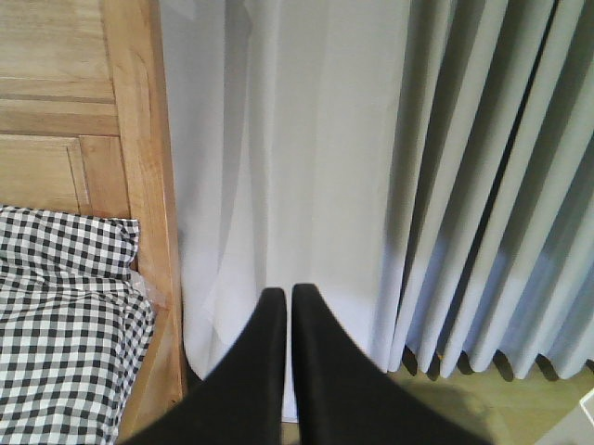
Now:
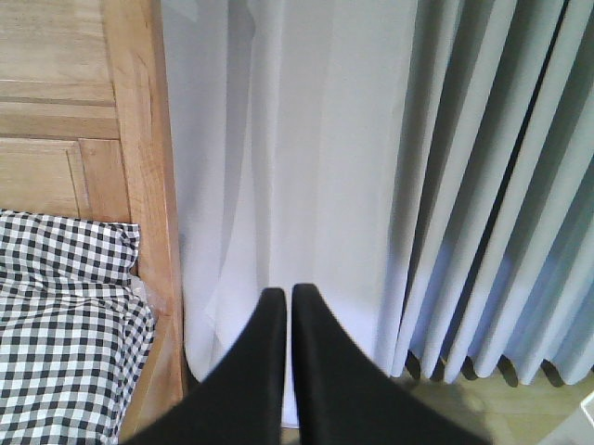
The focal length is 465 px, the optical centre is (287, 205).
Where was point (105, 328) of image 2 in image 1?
[106, 321]
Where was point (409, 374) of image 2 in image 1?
[406, 368]
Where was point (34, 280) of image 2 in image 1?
[36, 274]
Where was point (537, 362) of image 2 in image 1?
[532, 357]
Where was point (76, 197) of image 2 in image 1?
[76, 193]
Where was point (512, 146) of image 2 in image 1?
[505, 142]
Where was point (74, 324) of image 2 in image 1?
[75, 316]
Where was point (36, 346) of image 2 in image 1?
[38, 338]
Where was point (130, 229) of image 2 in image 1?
[129, 224]
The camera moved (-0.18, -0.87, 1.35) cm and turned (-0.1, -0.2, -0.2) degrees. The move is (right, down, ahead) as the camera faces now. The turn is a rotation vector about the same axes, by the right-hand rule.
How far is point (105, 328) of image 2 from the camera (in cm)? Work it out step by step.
Match in image 1: (106, 321)
Lens distortion: small
Corrected for the turn = (106, 321) rotated by (0.1, 0.2, 0.2) degrees = (108, 319)
Shift in y = 319 - 328 = -9 px, too small to triangulate
Depth: about 63.6 cm
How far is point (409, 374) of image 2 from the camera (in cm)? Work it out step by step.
Match in image 1: (406, 368)
Lens distortion: small
Corrected for the turn = (406, 368) rotated by (0.1, 0.2, 0.2) degrees = (407, 368)
Shift in y = 368 - 374 = -6 px, too small to triangulate
Depth: about 128.6 cm
